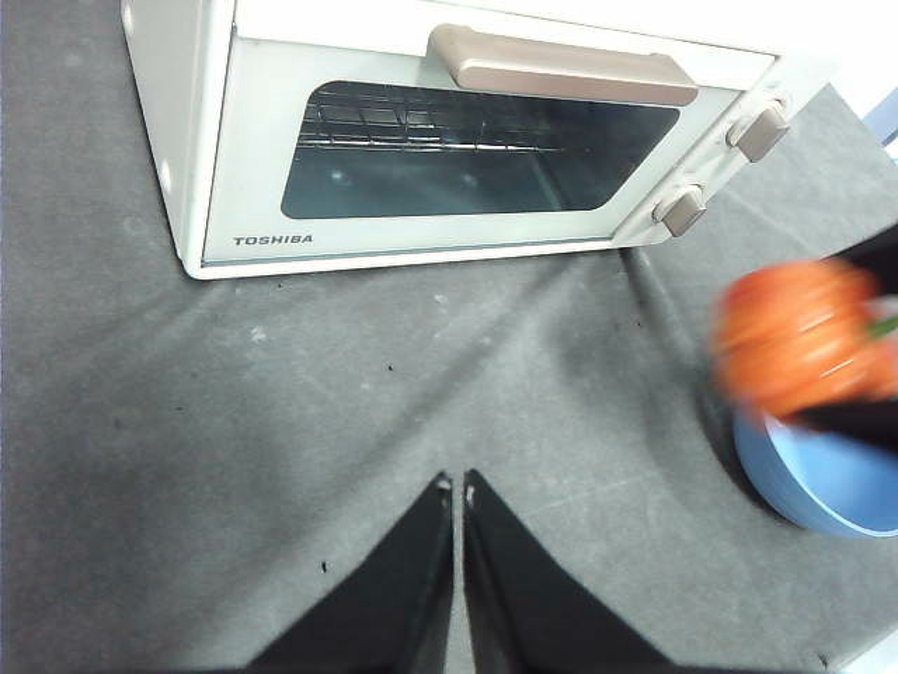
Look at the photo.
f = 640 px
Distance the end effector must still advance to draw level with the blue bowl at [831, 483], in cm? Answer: 28.9
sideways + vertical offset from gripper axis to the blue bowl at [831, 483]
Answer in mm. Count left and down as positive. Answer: -273, 193
